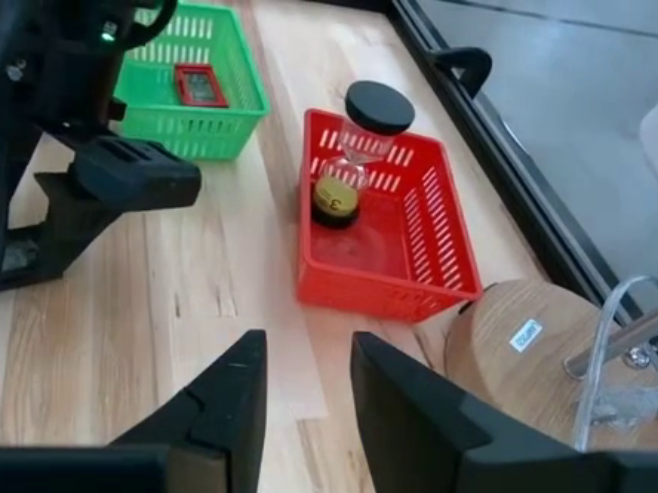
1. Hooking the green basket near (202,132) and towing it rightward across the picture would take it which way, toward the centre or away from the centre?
toward the centre
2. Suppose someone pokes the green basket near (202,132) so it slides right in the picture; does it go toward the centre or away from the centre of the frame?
toward the centre
